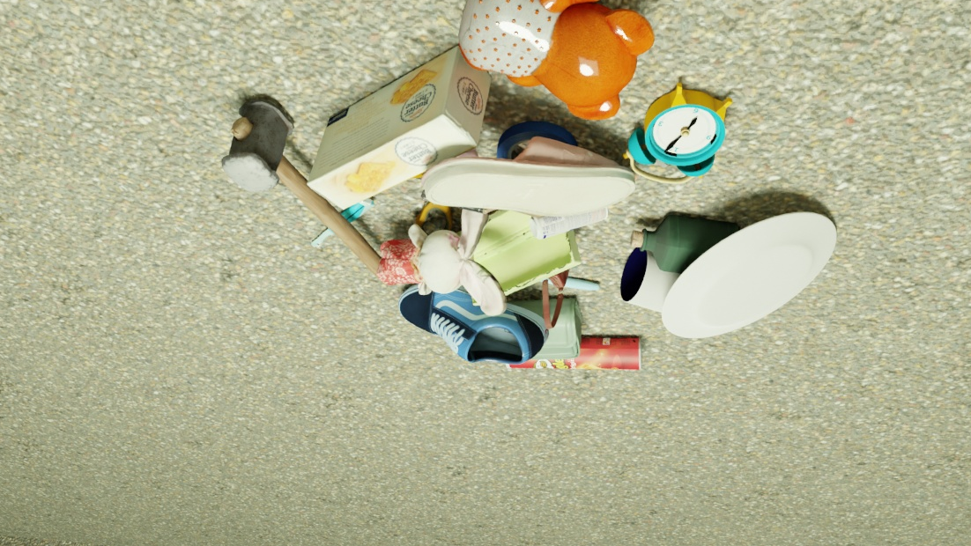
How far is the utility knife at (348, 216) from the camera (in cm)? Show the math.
Edges: (311, 244), (373, 197)
Real size across the view: about 10.7 cm
Apparent size = sqrt((373 - 311)^2 + (244 - 197)^2) = 78 px
Focal length: about 810 px
Depth = focal length * real size / apparent size = 810 * 10.7 / 78 = 111.1 cm
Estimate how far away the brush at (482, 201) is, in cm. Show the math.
Edges: (423, 194), (555, 199)
Real size across the view: about 15.9 cm
Apparent size = sqrt((555 - 423)^2 + (199 - 194)^2) = 132 px
Depth = focal length * real size / apparent size = 810 * 15.9 / 132 = 97.6 cm
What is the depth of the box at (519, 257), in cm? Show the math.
Edges: (471, 257), (580, 257)
Real size across the view: about 14.6 cm
Apparent size = 580 - 471 = 109 px
Depth = focal length * real size / apparent size = 810 * 14.6 / 109 = 108.5 cm
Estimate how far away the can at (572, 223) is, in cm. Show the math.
Edges: (530, 227), (607, 218)
Real size across the view: about 9.5 cm
Apparent size = sqrt((607 - 530)^2 + (227 - 218)^2) = 78 px
Depth = focal length * real size / apparent size = 810 * 9.5 / 78 = 98.7 cm
